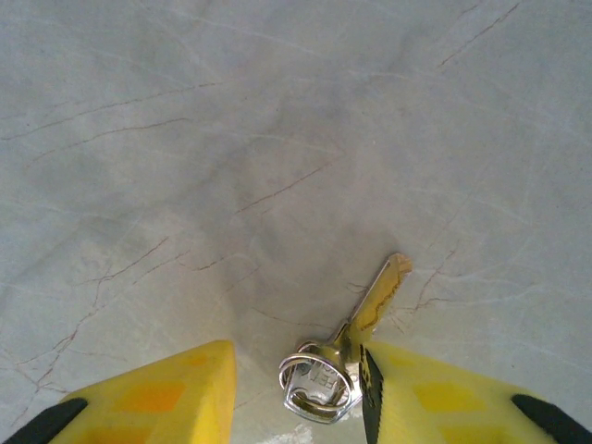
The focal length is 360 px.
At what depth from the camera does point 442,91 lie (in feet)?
0.285

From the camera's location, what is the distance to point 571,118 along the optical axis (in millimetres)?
88

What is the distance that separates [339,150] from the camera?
90 mm

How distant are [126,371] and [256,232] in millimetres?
55

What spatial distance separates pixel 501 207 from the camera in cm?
9.2

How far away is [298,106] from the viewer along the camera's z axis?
88 mm

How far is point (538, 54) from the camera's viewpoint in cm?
8.5

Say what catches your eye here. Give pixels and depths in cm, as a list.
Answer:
- key (360, 338): 9.8 cm

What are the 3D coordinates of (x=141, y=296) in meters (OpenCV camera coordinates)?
(-0.040, 0.020, 0.097)

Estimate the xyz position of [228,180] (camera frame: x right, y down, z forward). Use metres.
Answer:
(-0.016, -0.011, 0.091)

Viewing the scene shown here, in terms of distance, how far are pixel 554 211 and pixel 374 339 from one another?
0.188 feet

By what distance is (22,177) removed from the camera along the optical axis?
0.300 feet

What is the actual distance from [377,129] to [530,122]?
0.038 metres

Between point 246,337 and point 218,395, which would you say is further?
point 246,337

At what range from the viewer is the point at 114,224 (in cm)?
9.4

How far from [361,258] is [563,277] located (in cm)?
5.5
